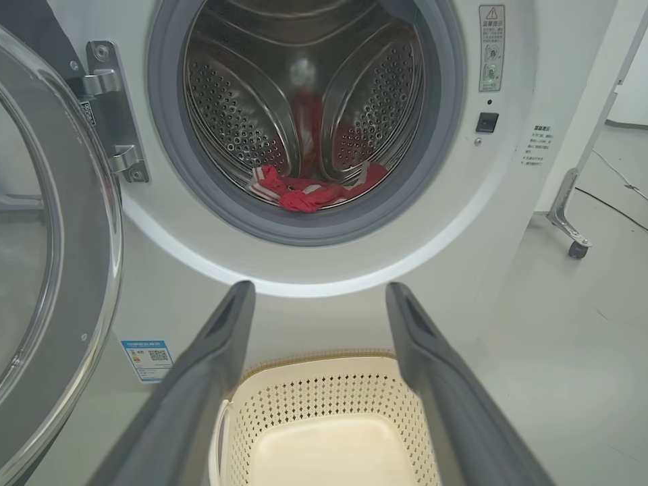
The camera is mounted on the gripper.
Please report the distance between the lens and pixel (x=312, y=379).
about 46.8cm
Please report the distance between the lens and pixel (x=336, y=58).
about 57.5cm
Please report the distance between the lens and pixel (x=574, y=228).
about 99.1cm
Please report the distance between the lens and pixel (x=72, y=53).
about 24.2cm
